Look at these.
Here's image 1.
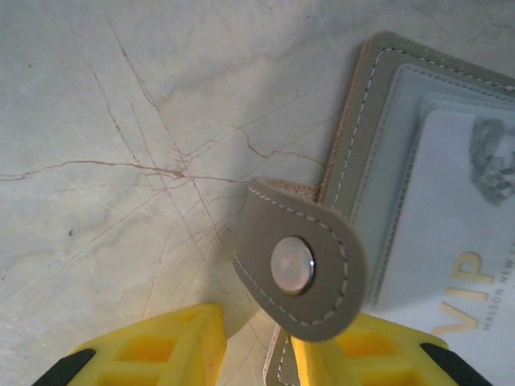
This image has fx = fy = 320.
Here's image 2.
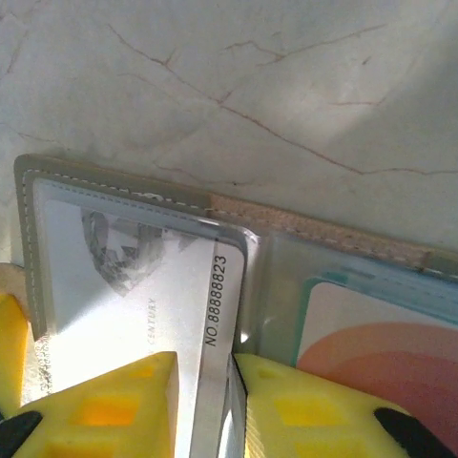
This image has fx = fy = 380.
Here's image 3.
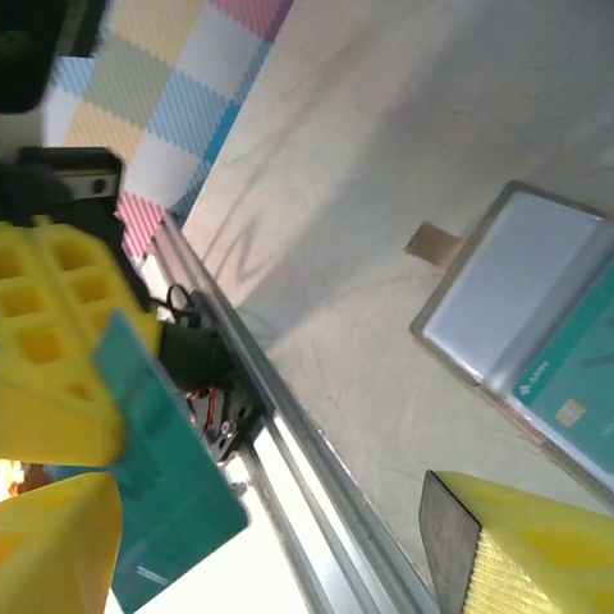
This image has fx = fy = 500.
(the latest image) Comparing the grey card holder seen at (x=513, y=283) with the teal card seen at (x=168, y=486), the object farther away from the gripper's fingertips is the grey card holder.
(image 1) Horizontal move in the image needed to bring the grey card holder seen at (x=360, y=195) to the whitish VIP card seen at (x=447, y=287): right.
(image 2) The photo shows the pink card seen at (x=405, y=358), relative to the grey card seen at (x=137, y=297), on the right.
